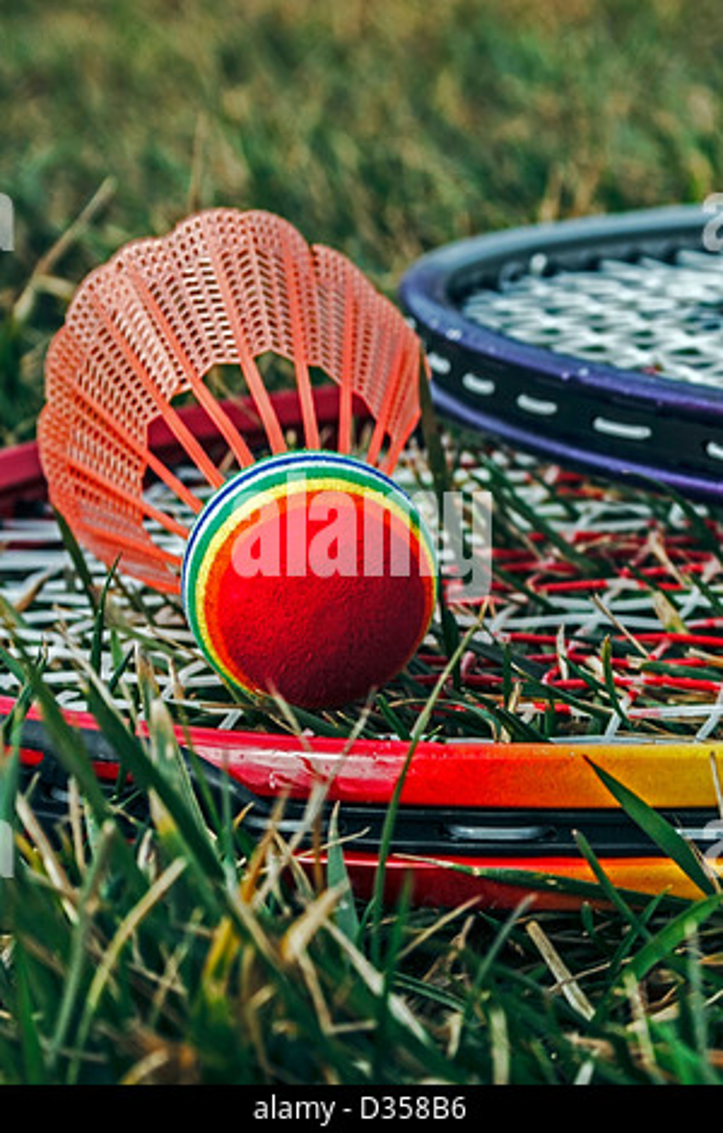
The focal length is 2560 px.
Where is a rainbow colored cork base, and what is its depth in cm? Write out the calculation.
Position in the image: (309, 579)
Opposite edges: (196, 637), (420, 521)
Size in the image = sqrt((420 - 196)^2 + (637 - 521)^2) = 252 px
Actual size: about 3.8 cm
Distance from the camera = focal length * actual size / size in the image = 2560 * 3.8 / 252 = 38.6 cm
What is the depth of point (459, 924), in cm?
36.7
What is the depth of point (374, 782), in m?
0.36
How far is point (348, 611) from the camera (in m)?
0.38
